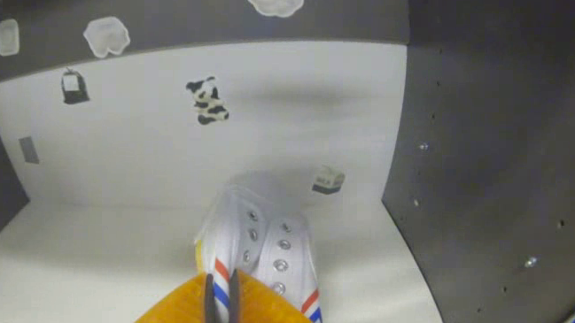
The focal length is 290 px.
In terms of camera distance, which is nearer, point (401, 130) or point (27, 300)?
point (27, 300)

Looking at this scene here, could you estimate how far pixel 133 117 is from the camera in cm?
26.2

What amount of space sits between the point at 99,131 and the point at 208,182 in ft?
0.47

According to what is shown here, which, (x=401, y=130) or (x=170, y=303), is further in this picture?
(x=401, y=130)

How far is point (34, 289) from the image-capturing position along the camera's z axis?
167 millimetres

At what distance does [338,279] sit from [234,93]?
221 mm

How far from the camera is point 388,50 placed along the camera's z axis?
0.26 m

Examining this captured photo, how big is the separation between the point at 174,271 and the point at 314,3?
0.32 metres

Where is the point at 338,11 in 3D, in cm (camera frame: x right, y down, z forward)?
(5.8, -16.1, 23.8)

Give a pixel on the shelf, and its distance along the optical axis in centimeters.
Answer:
[73, 280], 19.4 centimeters

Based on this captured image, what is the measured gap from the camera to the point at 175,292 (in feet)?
0.37

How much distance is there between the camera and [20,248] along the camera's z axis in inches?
8.28

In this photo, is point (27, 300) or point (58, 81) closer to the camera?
point (27, 300)

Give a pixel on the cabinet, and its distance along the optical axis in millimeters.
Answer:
[446,121], 218 millimeters

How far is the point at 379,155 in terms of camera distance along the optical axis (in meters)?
0.32

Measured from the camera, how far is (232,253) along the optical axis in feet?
0.47

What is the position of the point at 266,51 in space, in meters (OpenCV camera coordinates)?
(-0.016, -0.117, 0.251)

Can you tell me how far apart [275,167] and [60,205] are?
303 mm

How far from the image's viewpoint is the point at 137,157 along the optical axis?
0.939 feet
